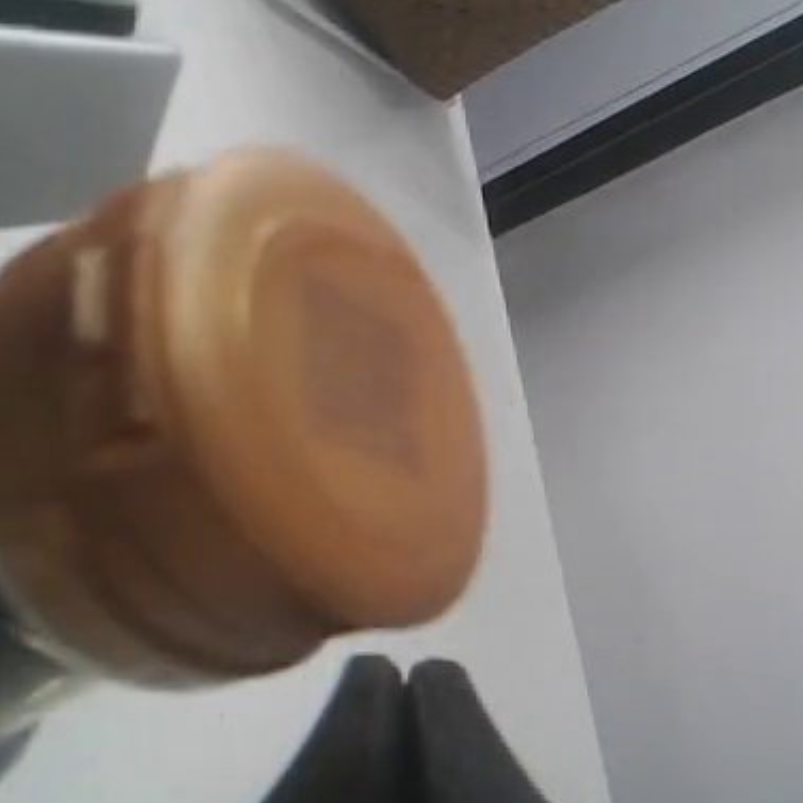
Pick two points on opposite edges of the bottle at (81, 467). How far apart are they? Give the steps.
Real size ≈ 3.4 cm
Edges: (13, 262), (154, 685)
Size in the image = √((154 - 13)² + (685 - 262)²) = 446 px
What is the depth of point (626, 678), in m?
1.173
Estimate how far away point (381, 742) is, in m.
0.095
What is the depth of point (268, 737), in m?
0.428
